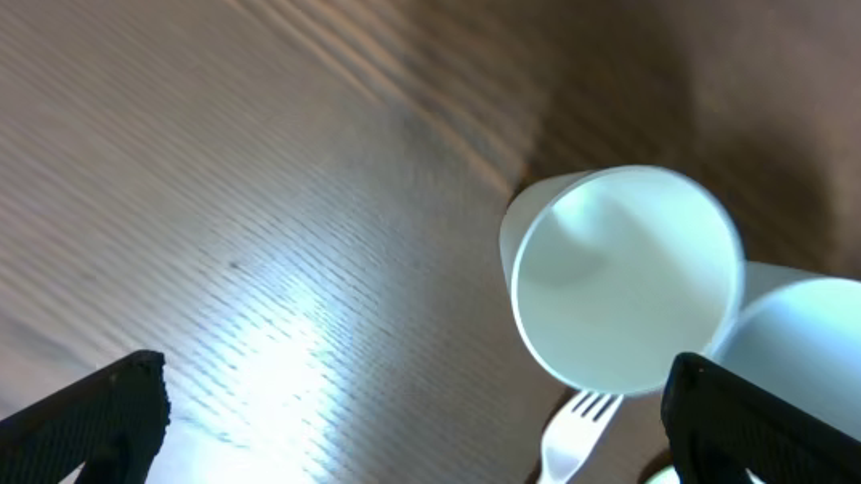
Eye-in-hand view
Gripper yanks the white fork near 581,420 sideways, camera view: which way does it go, right or left?
Left.
If the wrist camera were remounted upside down, on which side of the gripper would the white fork near 581,420 show up in its photos, left or right?
Left.
